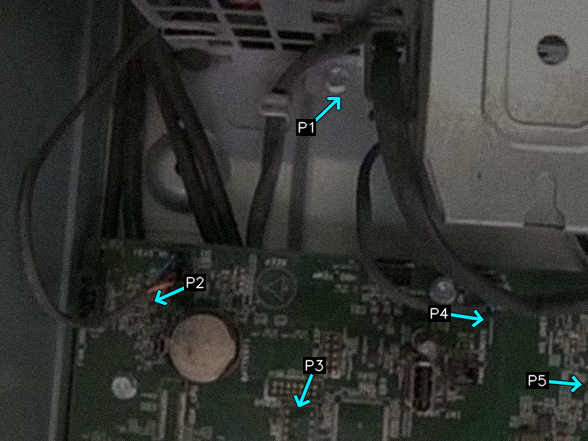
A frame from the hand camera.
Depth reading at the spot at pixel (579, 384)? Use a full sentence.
The z-distance from the camera to the spot at pixel (579, 384) is 225 millimetres.
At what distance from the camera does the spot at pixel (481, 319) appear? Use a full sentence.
The range from the camera to the spot at pixel (481, 319) is 228 millimetres.
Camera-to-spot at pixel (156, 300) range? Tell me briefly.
The depth of the spot at pixel (156, 300) is 234 millimetres.
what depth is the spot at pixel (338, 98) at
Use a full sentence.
From the lens, the spot at pixel (338, 98) is about 246 millimetres away.
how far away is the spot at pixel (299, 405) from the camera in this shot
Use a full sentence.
The image puts the spot at pixel (299, 405) at a depth of 231 millimetres.
